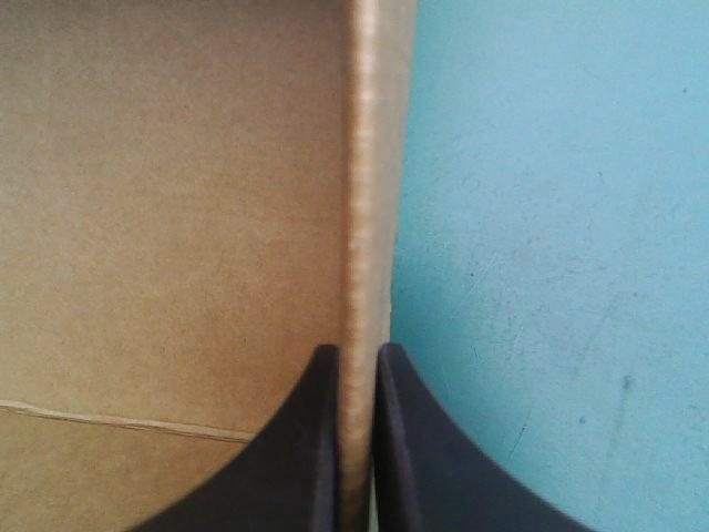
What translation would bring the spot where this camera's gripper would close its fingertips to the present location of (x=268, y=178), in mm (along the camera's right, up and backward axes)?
(-29, 52, -59)

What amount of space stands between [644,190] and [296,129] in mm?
308

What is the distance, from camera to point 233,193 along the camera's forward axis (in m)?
0.184

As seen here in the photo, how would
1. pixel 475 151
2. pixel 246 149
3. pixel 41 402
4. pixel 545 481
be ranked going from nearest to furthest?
pixel 246 149 → pixel 41 402 → pixel 545 481 → pixel 475 151

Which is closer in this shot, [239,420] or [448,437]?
[448,437]

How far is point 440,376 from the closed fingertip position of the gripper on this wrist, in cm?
27.3

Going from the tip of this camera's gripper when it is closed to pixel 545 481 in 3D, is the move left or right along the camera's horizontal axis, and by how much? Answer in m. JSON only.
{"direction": "right", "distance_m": 0.121}

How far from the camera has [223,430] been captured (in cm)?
20.3

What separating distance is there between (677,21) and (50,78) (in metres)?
0.431

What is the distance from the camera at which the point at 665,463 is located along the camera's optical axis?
13.44 inches

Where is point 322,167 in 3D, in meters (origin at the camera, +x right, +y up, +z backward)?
(-0.010, 0.024, -0.179)

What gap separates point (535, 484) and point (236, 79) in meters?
0.313

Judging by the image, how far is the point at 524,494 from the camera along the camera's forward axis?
6.8 cm

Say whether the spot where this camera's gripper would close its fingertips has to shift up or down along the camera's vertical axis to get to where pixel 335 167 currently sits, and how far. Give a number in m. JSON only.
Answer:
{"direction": "up", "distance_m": 0.056}

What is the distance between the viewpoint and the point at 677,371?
0.354 meters

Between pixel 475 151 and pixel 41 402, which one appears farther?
pixel 475 151

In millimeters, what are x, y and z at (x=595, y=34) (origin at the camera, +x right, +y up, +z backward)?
(187, 158, -427)

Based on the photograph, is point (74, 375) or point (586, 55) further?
point (586, 55)

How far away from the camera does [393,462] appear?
77 mm

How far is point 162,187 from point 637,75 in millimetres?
372

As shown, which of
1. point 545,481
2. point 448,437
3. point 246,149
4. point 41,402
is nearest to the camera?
point 448,437

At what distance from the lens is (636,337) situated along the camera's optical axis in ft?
1.195

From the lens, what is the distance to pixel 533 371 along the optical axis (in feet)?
1.217

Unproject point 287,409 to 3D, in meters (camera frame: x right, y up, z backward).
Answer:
(-0.011, -0.028, -0.090)

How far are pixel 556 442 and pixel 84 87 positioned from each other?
0.334 metres

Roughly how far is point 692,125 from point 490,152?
0.461 ft

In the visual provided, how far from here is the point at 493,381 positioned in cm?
37.4
